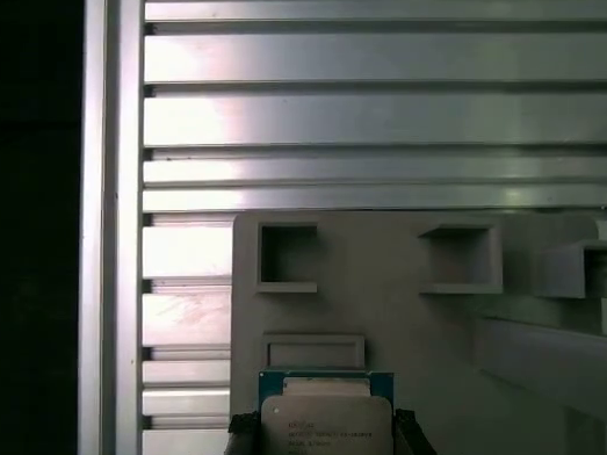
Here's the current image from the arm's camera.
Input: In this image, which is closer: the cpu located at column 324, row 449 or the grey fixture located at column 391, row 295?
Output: The cpu, I think.
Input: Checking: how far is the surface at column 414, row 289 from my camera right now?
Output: Roughly 269mm.
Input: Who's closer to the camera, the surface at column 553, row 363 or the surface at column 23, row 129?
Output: The surface at column 553, row 363 is nearer.
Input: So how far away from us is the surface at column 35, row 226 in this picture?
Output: Somewhere near 1097mm.
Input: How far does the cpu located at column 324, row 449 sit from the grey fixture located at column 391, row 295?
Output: roughly 136mm
